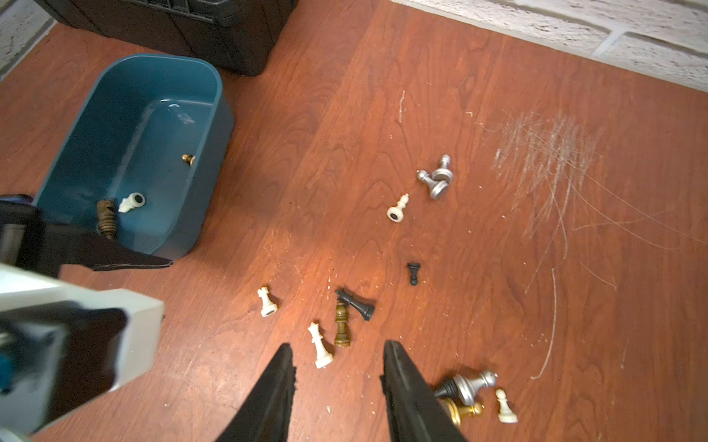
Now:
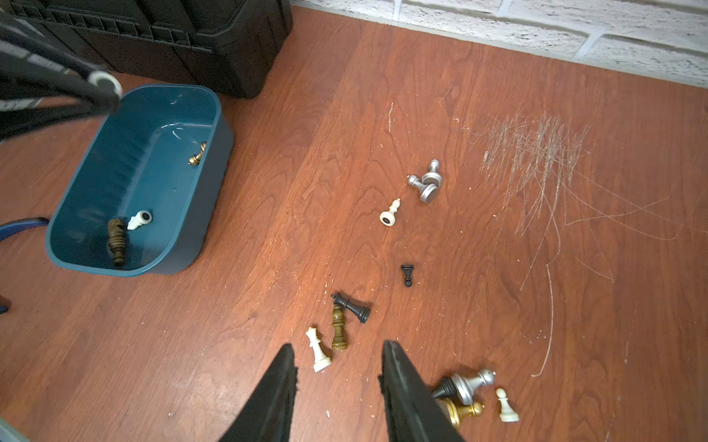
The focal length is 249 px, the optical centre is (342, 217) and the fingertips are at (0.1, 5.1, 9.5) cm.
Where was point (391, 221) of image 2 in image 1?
[399, 217]
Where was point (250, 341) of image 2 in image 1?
[249, 334]
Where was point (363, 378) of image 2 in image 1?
[364, 375]
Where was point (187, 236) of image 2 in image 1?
[186, 221]
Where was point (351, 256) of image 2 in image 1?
[356, 251]
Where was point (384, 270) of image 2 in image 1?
[389, 267]
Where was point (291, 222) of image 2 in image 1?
[294, 213]
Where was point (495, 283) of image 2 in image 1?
[500, 285]
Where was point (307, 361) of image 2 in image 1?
[309, 356]
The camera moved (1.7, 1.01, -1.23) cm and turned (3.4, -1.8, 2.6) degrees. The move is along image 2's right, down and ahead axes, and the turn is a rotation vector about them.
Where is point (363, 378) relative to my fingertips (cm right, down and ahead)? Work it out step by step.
Same point in image 1: (364, 375)
Lens distortion: small
With the camera's turn undone = (364, 375) rotated by (-3.4, 1.8, -2.6) degrees = (381, 396)
Parallax in x = 381 − 363 = 18 px
Pixels from centre = 381 − 342 = 39 px
Depth = (focal length × move right − pixels from centre × move ahead) / parallax = (249 × 1.7 − 39 × (-1.23)) / 18 = (423.3 − (-47.97)) / 18 = 471.27 / 18 = 26.2 cm
Right of the camera ≈ 2.2 cm
Down from the camera ≈ 15.9 cm
Offset = (right, down, depth) − fingertips = (2.2, 15.9, 26.2) − (0.1, 5.1, 9.5) = (2.1, 10.8, 16.7) cm
Would the fingertips close on that exact spot? no
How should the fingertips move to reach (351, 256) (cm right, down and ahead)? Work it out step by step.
Same point in image 1: (356, 251)
Lens distortion: small
With the camera's turn undone = (356, 251) rotated by (-3.4, 1.8, -2.6) degrees = (366, 265)
Parallax in x = 366 − 351 = 15 px
Pixels from centre = 366 − 342 = 24 px
Depth = (focal length × move right − pixels from centre × move ahead) / parallax = (249 × 1.7 − 24 × (-1.23)) / 15 = (423.3 − (-29.52)) / 15 = 452.82 / 15 = 30.2 cm
Right of the camera ≈ 1.0 cm
Down from the camera ≈ 4.4 cm
Offset = (right, down, depth) − fingertips = (1.0, 4.4, 30.2) − (0.1, 5.1, 9.5) = (0.9, -0.7, 20.7) cm
Would the fingertips close on that exact spot? no
